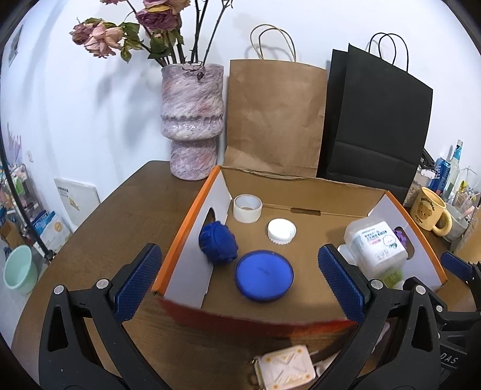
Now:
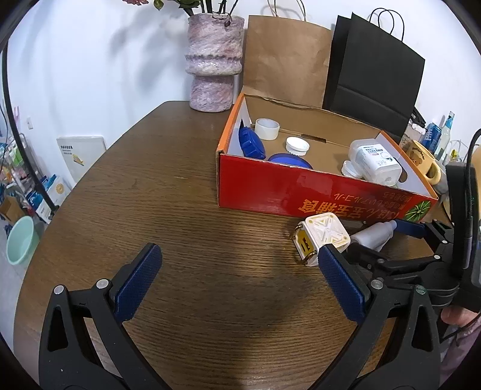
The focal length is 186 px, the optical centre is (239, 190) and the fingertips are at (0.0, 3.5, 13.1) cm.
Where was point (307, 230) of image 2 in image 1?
[260, 370]
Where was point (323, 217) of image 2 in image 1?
[287, 353]
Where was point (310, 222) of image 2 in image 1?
[267, 360]
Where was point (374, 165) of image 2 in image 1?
[373, 260]
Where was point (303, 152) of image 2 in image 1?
[287, 240]
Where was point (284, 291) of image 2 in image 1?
out of view
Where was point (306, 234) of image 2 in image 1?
[259, 374]
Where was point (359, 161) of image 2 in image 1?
[355, 250]
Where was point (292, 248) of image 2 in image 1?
[251, 372]
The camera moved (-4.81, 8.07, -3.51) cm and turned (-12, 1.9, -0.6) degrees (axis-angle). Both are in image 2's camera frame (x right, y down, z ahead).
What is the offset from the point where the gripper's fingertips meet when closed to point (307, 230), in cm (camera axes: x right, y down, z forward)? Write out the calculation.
Match in image 1: (260, 370)
Lens distortion: too large to triangulate
Estimated depth ≈ 15.2 cm
Right of the camera ≈ 6.0 cm
Down from the camera ≈ 3.5 cm
Offset = (right, down, depth) - fingertips = (6.0, 3.5, 15.2) - (0.0, 3.5, 13.1) = (6.0, 0.0, 2.1) cm
If I closed now, would that point be between the fingertips? no
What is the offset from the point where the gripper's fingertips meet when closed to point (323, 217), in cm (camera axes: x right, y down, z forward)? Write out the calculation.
Match in image 1: (287, 353)
Lens distortion: too large to triangulate
Estimated depth ≈ 16.2 cm
Right of the camera ≈ 8.0 cm
Down from the camera ≈ 2.6 cm
Offset = (right, down, depth) - fingertips = (8.0, 2.6, 16.2) - (0.0, 3.5, 13.1) = (8.0, -0.9, 3.1) cm
If I closed now, would that point be between the fingertips? no
